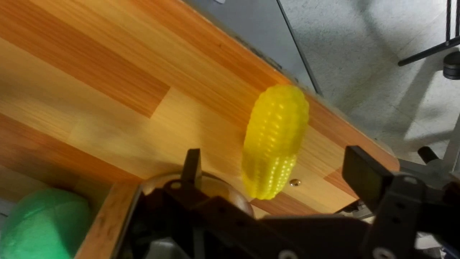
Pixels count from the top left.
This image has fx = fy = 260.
the yellow cob at pixel (277, 126), width
Report lengths in metres. No need to be exact. Answer: 0.03 m
So how far away from us is the yellow cob at pixel (277, 126) in this picture (metres)? No need to be exact. Answer: 0.14 m
